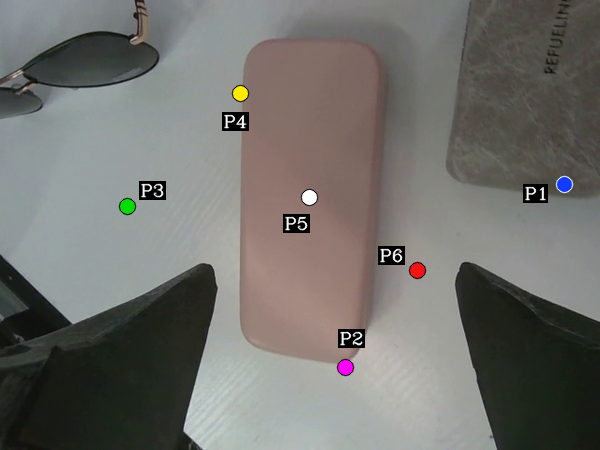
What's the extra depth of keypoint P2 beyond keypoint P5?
Behind keypoint P5, at a greater camera distance, sits keypoint P2, by 4.2 cm.
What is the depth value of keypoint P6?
The camera is separated from keypoint P6 by 21.7 cm.
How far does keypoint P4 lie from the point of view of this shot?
The distance from the camera to keypoint P4 comes out to 23.2 cm.
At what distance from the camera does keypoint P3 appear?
Keypoint P3 appears at a camera distance of 27.1 cm.
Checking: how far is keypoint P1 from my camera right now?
The z-distance from the camera to keypoint P1 is 15.7 cm.
